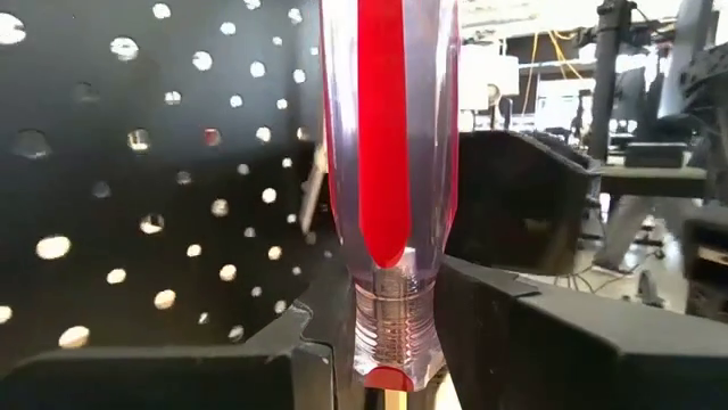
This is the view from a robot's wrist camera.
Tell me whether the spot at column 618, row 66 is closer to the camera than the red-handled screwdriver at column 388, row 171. No
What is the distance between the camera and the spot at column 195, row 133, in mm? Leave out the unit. 120
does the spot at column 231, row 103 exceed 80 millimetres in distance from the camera Yes
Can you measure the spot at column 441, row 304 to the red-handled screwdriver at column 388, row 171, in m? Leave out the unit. 0.038
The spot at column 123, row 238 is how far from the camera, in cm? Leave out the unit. 10.2
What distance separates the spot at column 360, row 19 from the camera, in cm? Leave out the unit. 6.6
